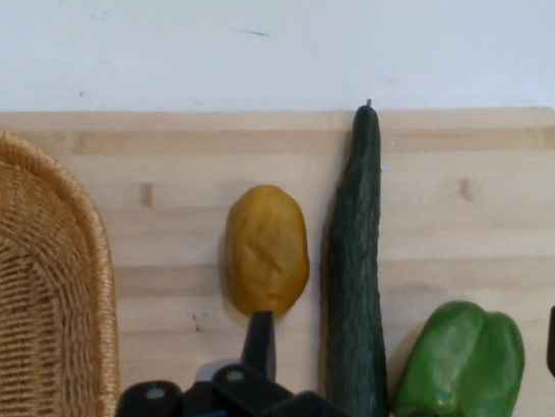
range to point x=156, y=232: 456 millimetres
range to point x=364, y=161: 455 millimetres
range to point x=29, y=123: 502 millimetres
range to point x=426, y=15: 592 millimetres
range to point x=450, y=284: 441 millimetres
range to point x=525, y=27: 588 millimetres
